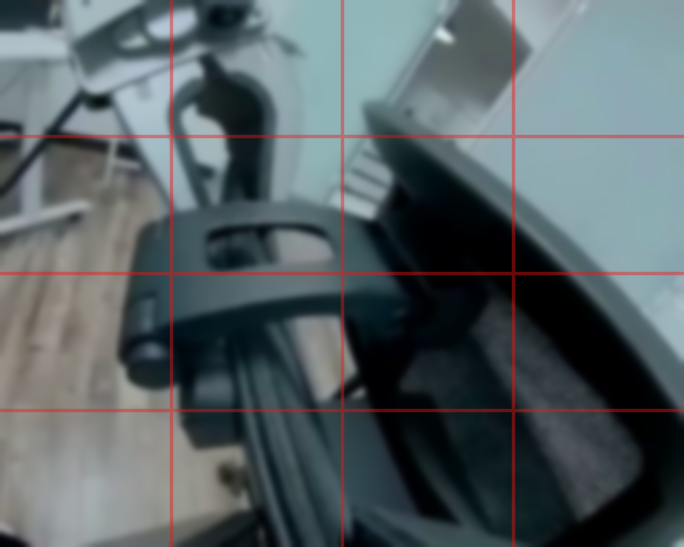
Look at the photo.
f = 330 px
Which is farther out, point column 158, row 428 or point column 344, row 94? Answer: point column 344, row 94
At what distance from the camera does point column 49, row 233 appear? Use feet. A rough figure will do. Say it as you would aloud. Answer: four feet
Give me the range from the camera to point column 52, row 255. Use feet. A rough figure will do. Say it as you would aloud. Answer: four feet
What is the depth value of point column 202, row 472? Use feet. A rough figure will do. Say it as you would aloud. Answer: three feet
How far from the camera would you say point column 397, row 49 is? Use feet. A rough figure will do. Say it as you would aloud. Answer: eight feet
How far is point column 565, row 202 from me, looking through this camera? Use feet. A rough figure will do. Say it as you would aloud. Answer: five feet
